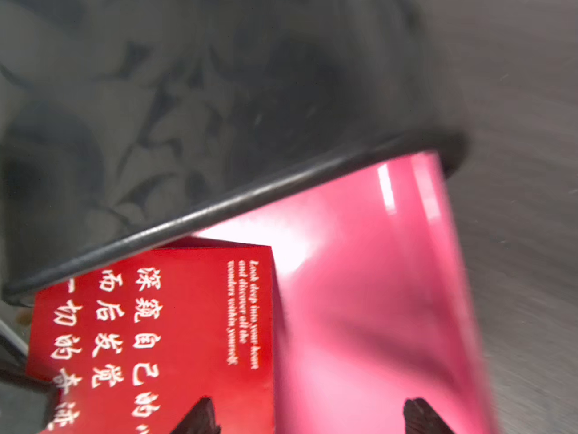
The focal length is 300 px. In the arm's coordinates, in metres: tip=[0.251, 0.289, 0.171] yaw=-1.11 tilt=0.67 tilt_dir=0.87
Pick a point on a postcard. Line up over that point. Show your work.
Postcard: at (165, 341)
Where the gripper would land: (379, 335)
Error right in the image: about -0.082 m
Error up in the image: about 0.013 m (measured parallel to the ground, though from here the point appears below the landing spot)
Image right, in the arm's axes = (cos(yaw), sin(yaw)) = (cos(-1.11), sin(-1.11)) = (0.445, -0.896)
Image up, in the arm's axes = (-sin(yaw), cos(yaw)) = (0.896, 0.445)
Move = error right * image right + error up * image up = -0.082 * (0.445, -0.896) + 0.013 * (0.896, 0.445) = (-0.025, 0.079) m
New position = tip + move = (0.251, 0.289) + (-0.025, 0.079) = (0.226, 0.368) m
Length of the move = sqrt((-0.025)^2 + 0.079^2) = 0.083 m
Lined up already (within 0.02 m)? 0.083 >= 0.02, so no
